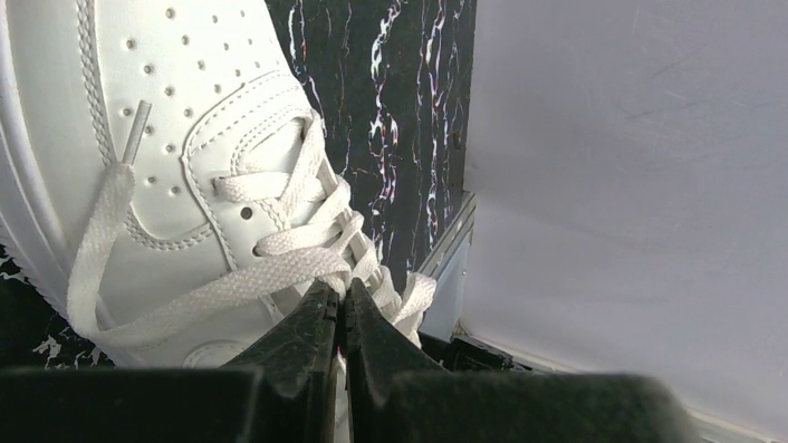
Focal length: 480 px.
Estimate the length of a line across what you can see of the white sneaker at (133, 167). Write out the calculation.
Physical size ≈ 10.3 cm
Edge pixels: (5, 242), (292, 76)
Size in pixels = √((292 − 5)² + (242 − 76)²) = 332 px
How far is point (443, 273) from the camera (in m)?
0.660
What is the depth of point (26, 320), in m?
0.167
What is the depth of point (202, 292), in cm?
13.8
